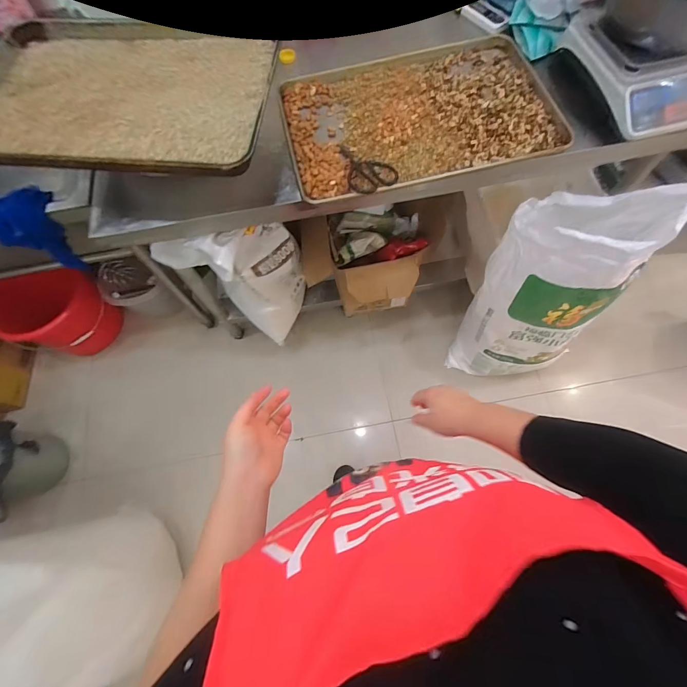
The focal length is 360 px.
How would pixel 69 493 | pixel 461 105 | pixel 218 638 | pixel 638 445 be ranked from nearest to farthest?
pixel 218 638 → pixel 638 445 → pixel 461 105 → pixel 69 493

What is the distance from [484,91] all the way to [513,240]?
351 mm

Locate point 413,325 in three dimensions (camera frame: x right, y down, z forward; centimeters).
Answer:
(27.8, -7.1, 143.3)

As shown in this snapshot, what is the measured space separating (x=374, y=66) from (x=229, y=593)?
111.2 cm

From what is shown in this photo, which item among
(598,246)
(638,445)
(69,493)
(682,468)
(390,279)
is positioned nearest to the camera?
(682,468)

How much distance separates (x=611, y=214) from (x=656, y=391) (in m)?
0.956

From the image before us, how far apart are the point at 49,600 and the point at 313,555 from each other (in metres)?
1.082

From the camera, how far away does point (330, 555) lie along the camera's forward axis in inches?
9.19

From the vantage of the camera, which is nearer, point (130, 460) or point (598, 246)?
point (598, 246)

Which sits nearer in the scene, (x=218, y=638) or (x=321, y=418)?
(x=218, y=638)

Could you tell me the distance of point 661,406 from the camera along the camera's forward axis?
1428 mm

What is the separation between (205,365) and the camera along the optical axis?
149.6cm

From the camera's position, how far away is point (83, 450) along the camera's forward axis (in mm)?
1360

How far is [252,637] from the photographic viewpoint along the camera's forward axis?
199mm

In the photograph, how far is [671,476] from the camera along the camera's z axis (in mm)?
318

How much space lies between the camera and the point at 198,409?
1.443m

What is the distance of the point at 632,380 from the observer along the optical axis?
143.9 cm

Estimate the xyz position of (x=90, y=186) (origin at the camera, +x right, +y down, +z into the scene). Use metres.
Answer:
(-0.584, -0.364, 0.829)

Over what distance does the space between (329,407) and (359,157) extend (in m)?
0.907

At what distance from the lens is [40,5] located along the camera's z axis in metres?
0.984

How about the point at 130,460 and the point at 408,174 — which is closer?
the point at 408,174

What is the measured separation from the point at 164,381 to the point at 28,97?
101.0 centimetres

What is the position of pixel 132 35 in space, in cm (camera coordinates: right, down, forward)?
(-45.4, -66.5, 77.3)
